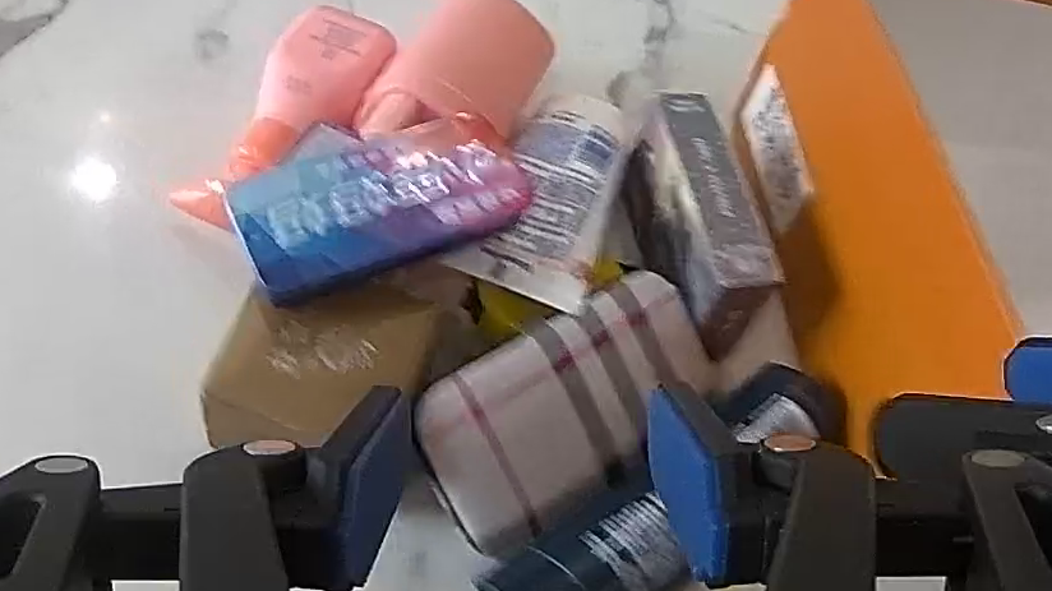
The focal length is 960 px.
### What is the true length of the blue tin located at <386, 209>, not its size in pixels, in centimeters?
9.0

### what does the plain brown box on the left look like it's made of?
it looks like it's made of cardboard.

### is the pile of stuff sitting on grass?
no, it's on a shiny white surface with grey veins.

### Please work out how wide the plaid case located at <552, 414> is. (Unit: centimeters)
5.4

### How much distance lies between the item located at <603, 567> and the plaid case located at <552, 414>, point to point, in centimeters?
5.3

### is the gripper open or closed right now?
the gripper is open, with a gap between its blue pads.

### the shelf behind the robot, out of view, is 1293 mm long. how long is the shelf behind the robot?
the shelf behind the robot is 1293 mm long.

